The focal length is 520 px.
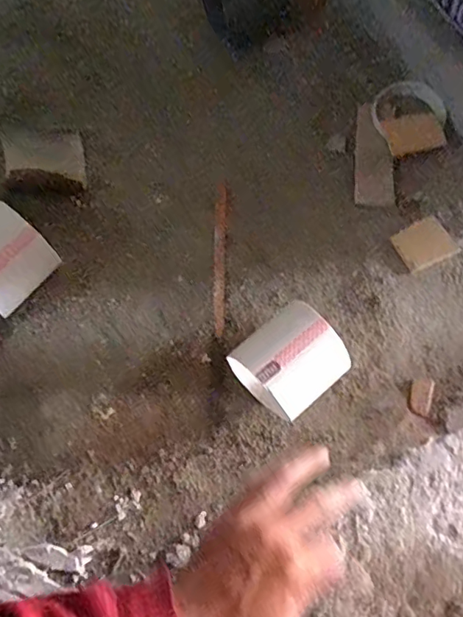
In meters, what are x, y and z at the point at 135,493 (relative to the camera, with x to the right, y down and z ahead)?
(-0.095, 0.186, 0.519)

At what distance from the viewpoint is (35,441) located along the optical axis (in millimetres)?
557

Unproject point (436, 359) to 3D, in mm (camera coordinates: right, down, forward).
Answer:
(223, 56, 547)

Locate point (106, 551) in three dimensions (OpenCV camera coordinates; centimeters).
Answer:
(-12.1, 23.6, 50.0)

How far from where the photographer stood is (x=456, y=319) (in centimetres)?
56.7

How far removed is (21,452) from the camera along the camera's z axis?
21.75 inches

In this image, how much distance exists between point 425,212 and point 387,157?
0.292ft

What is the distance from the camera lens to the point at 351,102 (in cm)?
68.8

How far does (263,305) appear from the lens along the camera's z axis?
58.6cm

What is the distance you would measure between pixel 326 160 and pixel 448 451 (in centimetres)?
38.0

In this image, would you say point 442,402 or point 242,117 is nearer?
point 442,402

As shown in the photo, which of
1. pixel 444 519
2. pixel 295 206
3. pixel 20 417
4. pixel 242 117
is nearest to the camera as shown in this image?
pixel 444 519

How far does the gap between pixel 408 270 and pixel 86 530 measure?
17.41 inches

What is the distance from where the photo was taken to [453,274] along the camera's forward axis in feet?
1.92

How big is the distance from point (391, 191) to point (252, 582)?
485mm

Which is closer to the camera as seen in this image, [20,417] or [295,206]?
[20,417]

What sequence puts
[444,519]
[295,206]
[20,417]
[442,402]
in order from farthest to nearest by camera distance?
1. [295,206]
2. [20,417]
3. [442,402]
4. [444,519]

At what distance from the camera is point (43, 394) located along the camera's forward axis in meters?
0.58

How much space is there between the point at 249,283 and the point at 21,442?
0.988ft

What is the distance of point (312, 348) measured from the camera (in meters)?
0.47

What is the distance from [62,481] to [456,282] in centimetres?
47.9

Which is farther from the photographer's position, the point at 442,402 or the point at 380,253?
the point at 380,253

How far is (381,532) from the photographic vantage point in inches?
17.59
